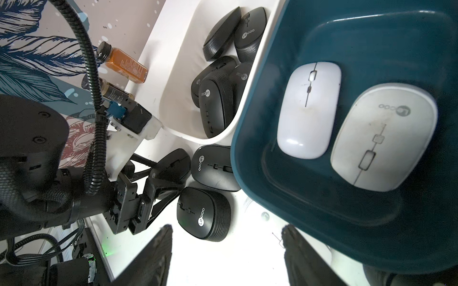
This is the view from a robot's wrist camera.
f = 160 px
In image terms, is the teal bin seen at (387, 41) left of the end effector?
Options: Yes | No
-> No
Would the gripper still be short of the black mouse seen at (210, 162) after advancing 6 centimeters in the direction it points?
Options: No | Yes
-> Yes
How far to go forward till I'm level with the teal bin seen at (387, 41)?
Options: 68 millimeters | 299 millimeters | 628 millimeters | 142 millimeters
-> 142 millimeters
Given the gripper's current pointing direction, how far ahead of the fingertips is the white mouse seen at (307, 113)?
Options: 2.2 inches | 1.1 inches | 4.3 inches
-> 4.3 inches
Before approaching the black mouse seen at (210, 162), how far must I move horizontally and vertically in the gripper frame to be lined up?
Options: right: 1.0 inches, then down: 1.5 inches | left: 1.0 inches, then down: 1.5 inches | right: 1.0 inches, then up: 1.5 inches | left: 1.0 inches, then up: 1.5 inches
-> left: 1.0 inches, then down: 1.5 inches
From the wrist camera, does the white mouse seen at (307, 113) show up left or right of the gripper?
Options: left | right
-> right
